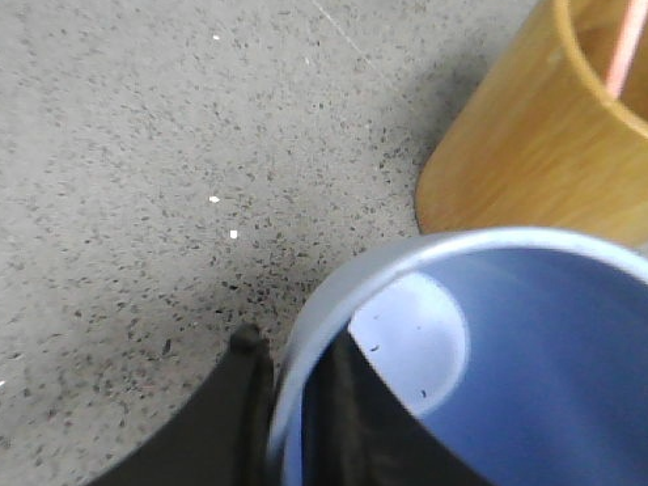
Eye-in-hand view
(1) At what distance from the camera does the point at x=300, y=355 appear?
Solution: Depth: 105 millimetres.
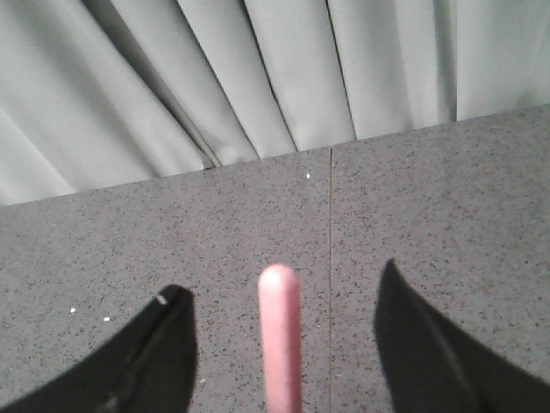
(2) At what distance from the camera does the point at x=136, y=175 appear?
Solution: Depth: 564 millimetres.
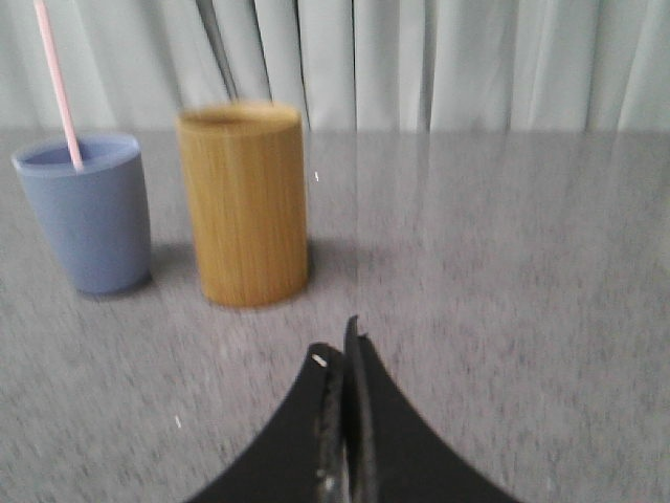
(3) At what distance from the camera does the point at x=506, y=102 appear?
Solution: Depth: 733 millimetres.
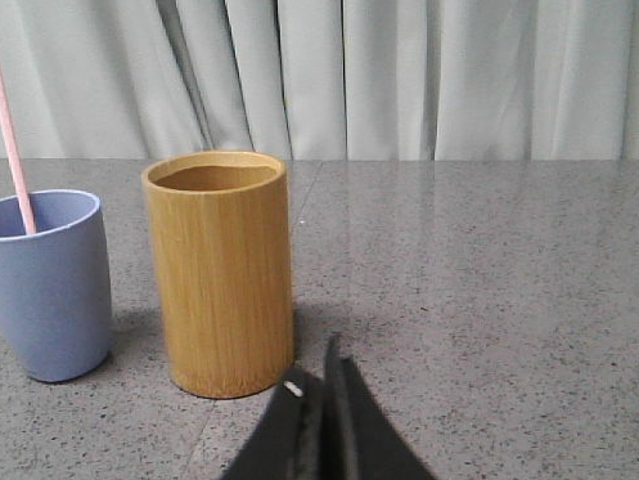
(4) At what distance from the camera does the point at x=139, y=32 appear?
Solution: Depth: 781 millimetres.
